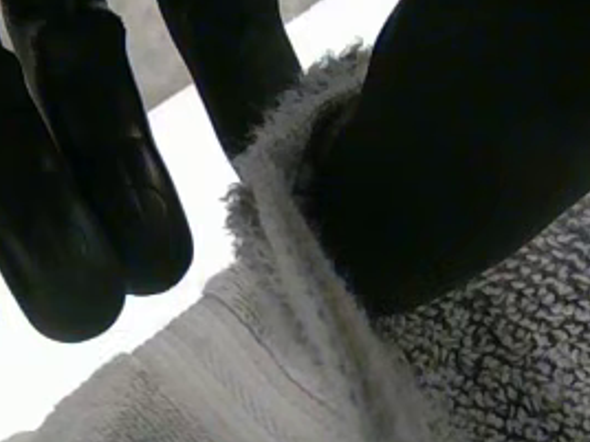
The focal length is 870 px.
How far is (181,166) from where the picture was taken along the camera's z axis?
559mm

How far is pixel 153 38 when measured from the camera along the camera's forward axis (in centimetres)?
75.6

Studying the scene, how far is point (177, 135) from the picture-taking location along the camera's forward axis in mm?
634

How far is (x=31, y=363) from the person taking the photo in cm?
38.4
